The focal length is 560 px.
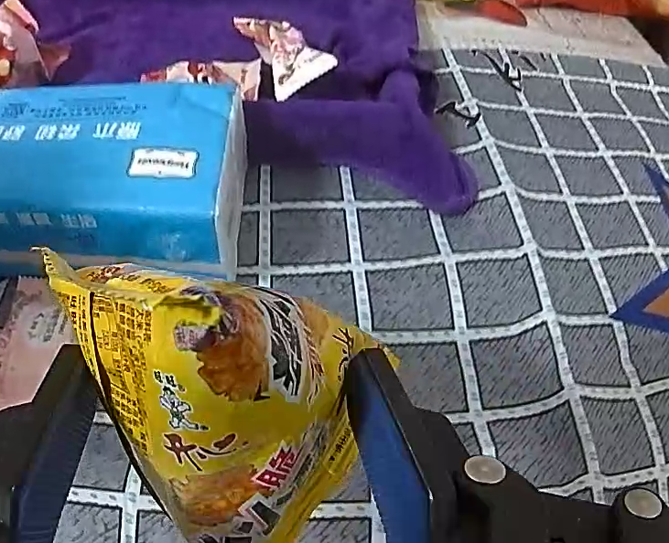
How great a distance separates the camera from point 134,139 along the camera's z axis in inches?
8.65

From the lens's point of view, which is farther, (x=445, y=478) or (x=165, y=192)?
(x=165, y=192)

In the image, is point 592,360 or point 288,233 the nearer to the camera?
point 592,360

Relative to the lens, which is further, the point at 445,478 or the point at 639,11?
the point at 639,11

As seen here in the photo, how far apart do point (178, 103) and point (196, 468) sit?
0.191 meters

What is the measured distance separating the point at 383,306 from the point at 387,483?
0.511ft

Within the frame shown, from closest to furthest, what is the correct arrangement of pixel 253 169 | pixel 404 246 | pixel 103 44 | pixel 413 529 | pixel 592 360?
pixel 413 529 → pixel 592 360 → pixel 404 246 → pixel 253 169 → pixel 103 44

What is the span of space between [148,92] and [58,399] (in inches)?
7.40

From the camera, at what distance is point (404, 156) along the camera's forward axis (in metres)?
0.283

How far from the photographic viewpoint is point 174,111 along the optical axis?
233mm

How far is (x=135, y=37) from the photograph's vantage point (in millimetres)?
377

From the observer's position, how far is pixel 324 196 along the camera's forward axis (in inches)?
11.28

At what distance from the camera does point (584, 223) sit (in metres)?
0.283

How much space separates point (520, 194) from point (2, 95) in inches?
10.80

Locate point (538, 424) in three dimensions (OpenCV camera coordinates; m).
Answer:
(0.083, 0.062, 0.211)

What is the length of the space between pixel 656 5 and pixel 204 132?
0.493 m

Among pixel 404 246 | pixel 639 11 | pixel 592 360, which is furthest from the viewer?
pixel 639 11

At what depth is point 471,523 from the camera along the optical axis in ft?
0.247

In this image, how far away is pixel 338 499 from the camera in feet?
0.617

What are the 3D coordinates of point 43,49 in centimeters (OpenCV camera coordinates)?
(-19.0, -14.7, 31.7)

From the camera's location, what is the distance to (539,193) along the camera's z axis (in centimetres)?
29.2

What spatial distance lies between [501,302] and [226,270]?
12.4 cm

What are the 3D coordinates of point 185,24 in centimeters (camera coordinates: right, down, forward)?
(-10.9, -18.8, 38.8)
